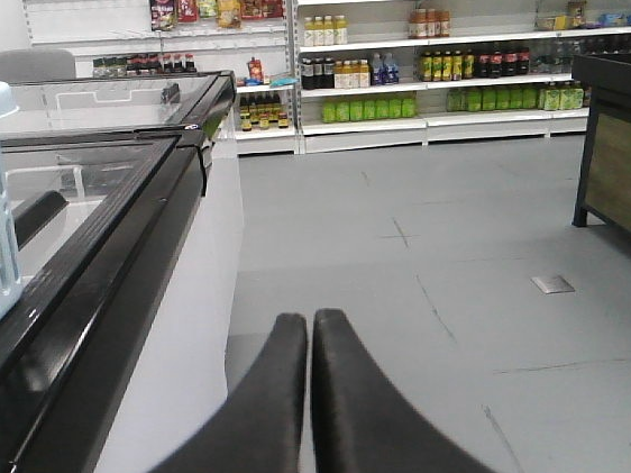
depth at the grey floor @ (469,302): 2.00 metres.
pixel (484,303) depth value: 1.99 metres.
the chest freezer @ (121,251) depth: 0.49 metres.
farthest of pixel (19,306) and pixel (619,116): Pixel (619,116).
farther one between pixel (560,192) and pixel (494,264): Pixel (560,192).
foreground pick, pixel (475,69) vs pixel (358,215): Pixel (358,215).
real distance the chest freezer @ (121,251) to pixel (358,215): 2.38 metres.
